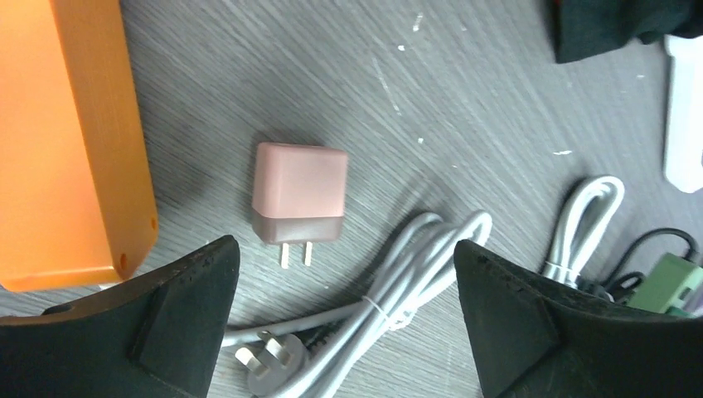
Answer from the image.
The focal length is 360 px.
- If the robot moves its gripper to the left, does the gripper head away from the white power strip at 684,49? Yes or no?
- yes
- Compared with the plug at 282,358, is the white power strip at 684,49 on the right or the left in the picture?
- right
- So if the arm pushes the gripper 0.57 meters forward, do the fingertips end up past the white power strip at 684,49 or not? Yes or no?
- yes
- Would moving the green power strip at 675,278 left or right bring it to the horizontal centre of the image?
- left
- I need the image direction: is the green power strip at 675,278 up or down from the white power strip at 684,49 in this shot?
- down
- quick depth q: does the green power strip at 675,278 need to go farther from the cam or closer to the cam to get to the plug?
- closer
